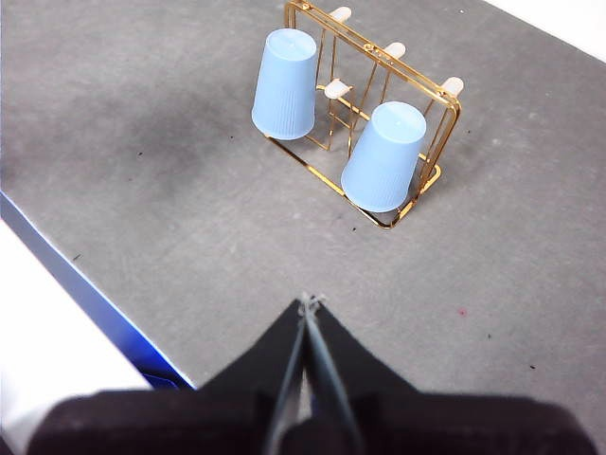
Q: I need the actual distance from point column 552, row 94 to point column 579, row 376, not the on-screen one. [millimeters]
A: about 420 mm
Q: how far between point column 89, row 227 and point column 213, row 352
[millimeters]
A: about 214 mm
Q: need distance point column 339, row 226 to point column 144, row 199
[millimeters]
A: about 245 mm
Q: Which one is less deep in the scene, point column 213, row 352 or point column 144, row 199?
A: point column 213, row 352
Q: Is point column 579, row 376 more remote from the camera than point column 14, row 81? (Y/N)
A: N
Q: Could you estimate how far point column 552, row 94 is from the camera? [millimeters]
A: about 657 mm
